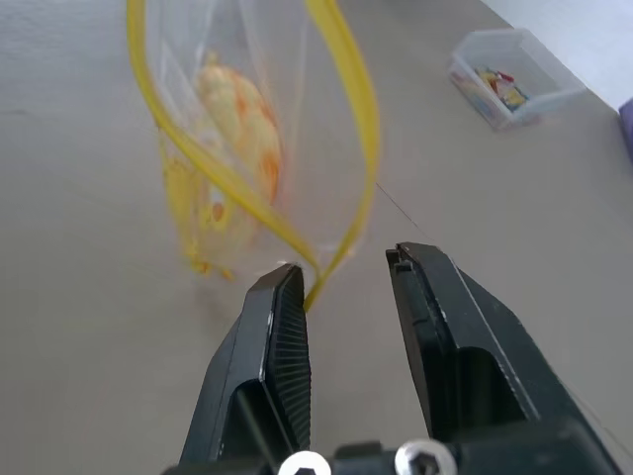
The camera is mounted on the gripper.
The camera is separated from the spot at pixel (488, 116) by 405 mm.
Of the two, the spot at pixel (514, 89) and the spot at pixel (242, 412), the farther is the spot at pixel (514, 89).
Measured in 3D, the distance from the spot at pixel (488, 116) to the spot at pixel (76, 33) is 378 mm.
